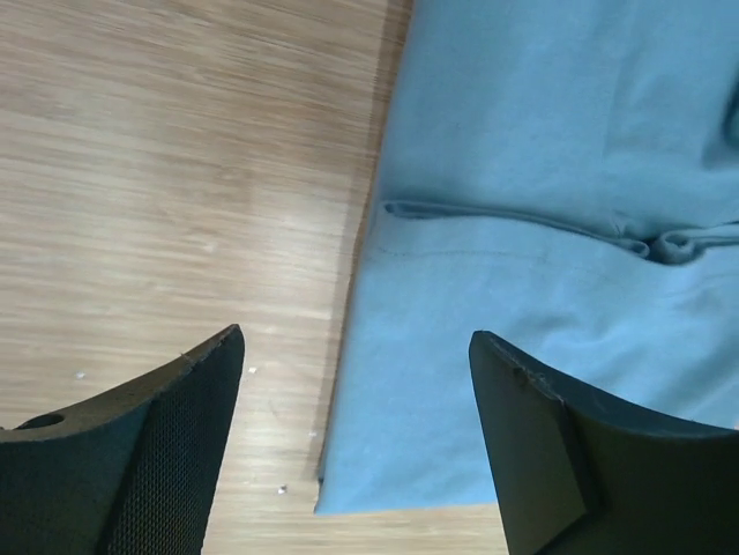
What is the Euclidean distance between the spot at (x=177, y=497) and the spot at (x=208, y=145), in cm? Approx. 12.6 cm.
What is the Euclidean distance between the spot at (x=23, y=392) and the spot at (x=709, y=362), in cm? Approx. 38.3 cm.
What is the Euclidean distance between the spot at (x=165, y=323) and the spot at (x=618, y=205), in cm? Approx. 21.5 cm.
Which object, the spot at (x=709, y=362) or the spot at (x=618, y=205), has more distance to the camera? The spot at (x=709, y=362).
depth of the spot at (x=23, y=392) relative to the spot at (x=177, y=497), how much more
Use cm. Approx. 12.5 cm.
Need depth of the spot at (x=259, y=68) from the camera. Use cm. Approx. 16.1 cm.
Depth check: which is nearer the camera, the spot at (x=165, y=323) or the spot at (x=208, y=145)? The spot at (x=208, y=145).
